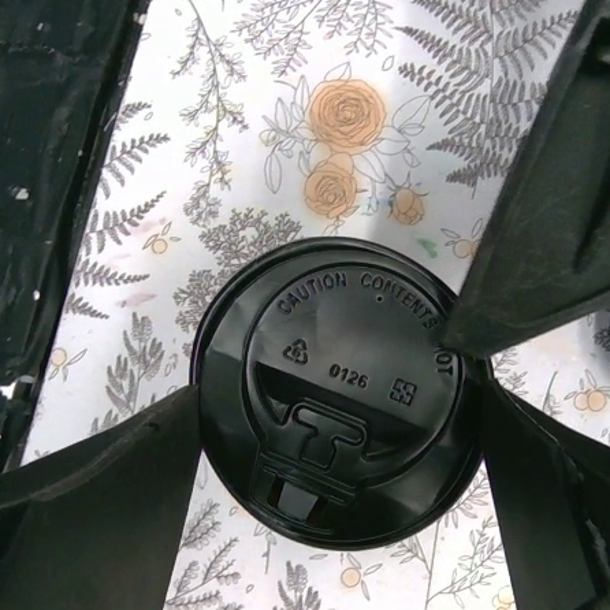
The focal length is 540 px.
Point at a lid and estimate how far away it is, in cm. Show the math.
Pixel: (338, 412)
Edge pixels: (337, 238), (337, 549)
Size in the image = 549 - 238 = 311 px
True size ~ 8.6 cm
Depth = focal length * true size / size in the image = 540 * 8.6 / 311 = 14.9 cm
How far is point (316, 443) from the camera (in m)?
0.146
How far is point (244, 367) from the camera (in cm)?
14.6
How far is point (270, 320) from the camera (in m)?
0.147
